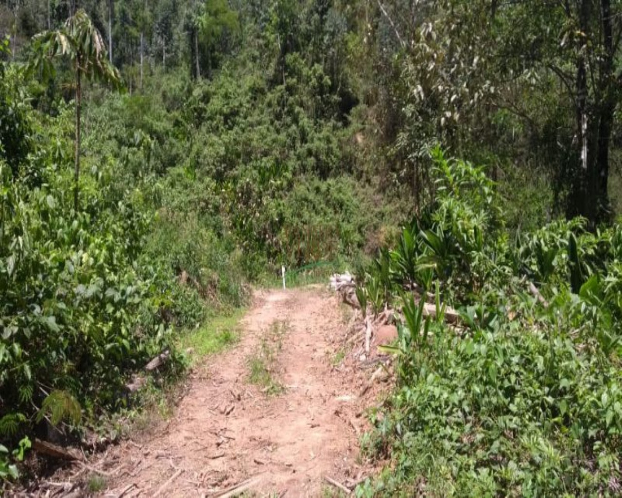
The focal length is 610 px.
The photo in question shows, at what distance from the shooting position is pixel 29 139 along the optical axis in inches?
271

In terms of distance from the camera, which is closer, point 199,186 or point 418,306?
point 418,306

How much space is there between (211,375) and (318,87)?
13903 mm

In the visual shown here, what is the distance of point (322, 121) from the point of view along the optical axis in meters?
18.3

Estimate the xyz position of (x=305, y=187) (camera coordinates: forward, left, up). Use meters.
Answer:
(16.58, 0.15, 1.67)

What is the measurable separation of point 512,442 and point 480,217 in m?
2.82

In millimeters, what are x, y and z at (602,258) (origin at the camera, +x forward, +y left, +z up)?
(6223, -2978, -102)

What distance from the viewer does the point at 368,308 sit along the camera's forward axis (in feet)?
22.8

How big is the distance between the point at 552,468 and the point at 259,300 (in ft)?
23.4

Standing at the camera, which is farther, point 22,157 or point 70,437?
point 22,157

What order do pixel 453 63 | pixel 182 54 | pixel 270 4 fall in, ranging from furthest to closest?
1. pixel 182 54
2. pixel 270 4
3. pixel 453 63

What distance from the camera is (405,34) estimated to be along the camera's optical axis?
14.7 m

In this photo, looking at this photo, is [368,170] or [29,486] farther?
[368,170]

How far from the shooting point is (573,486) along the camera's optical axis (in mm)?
3408

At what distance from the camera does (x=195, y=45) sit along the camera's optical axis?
24.8 metres

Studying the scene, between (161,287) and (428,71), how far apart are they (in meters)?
4.73

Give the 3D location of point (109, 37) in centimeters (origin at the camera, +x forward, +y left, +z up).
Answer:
(4181, 1387, 1450)

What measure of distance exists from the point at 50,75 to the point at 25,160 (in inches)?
68.5

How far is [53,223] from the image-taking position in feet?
17.5

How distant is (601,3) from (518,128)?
224cm

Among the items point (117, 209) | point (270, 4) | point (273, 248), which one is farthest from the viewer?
point (270, 4)

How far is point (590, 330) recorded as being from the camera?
176 inches

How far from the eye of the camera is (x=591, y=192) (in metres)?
8.27
